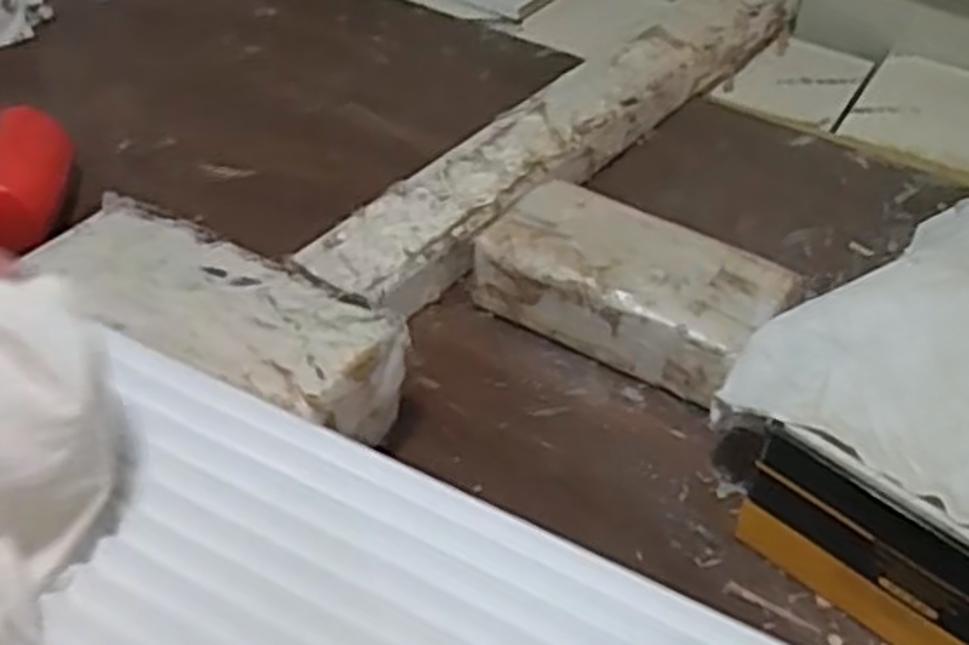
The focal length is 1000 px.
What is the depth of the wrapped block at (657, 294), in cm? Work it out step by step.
Edge pixels: (485, 230), (748, 342)
Physical size ~ 19.4 cm
Apparent size = sqrt((748 - 485)**2 + (342 - 230)**2) = 286 px
Depth = focal length * physical size / apparent size = 1000 * 19.4 / 286 = 67.8 cm
